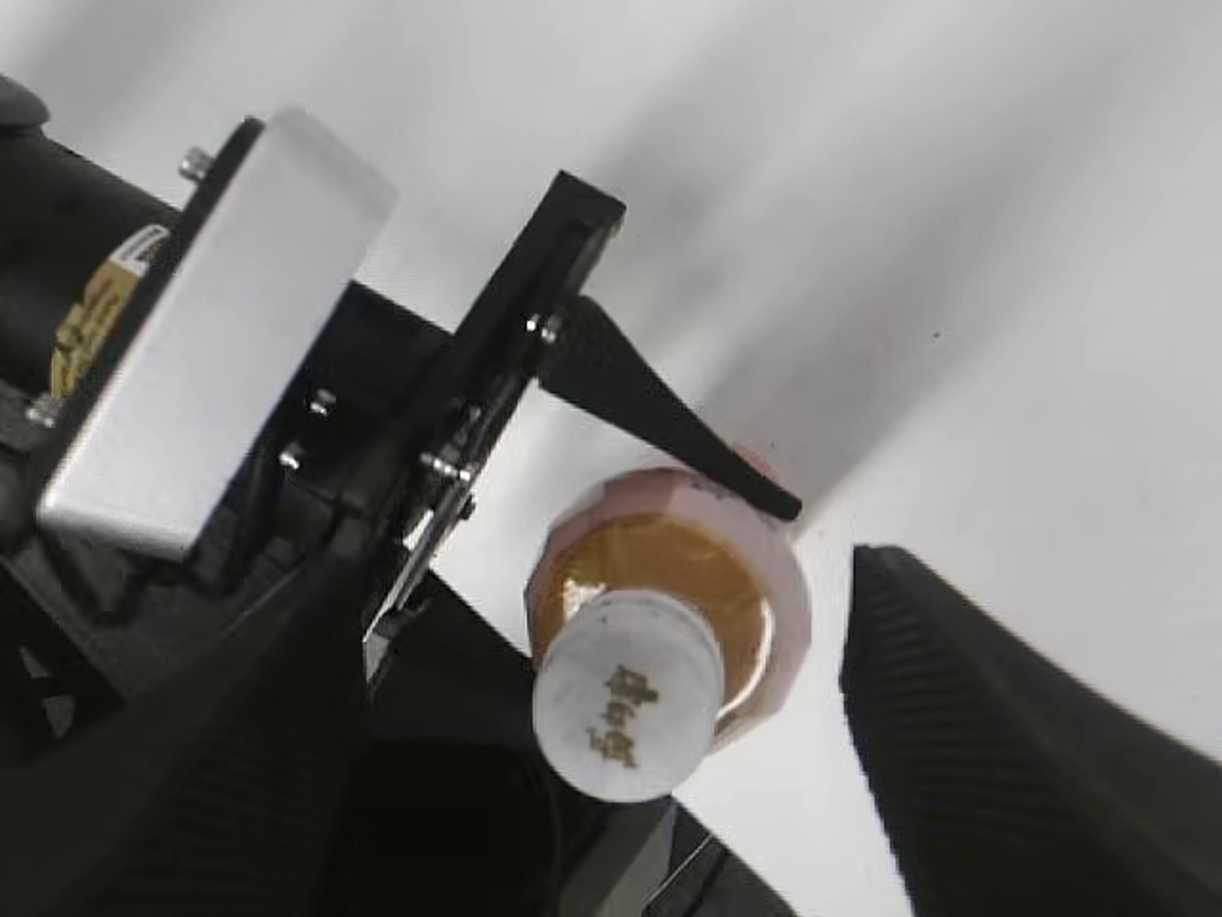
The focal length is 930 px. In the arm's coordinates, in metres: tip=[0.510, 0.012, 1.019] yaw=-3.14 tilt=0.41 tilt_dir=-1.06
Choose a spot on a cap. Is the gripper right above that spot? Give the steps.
Cap: at (629, 694)
Spot straight below the gripper: (673, 524)
Error right in the picture ≈ -0.001 m
Error up in the picture ≈ -0.019 m
Picture right, in the arm's axes = (cos(yaw), sin(yaw)) = (cos(-3.14), sin(-3.14)) = (-1.000, -0.002)
Picture up, in the arm's axes = (-sin(yaw), cos(yaw)) = (0.002, -1.000)
Move = error right · picture right + error up · picture up = -0.001 · (-1.000, -0.002) + (-0.019) · (0.002, -1.000) = (0.001, 0.019) m
Target = tip + move = (0.510, 0.012) + (0.001, 0.019) = (0.511, 0.031) m
Length of the move = √(0.001² + 0.019²) = 0.019 m
Lined up (within 0.02 m)? 0.019 < 0.02, so yes
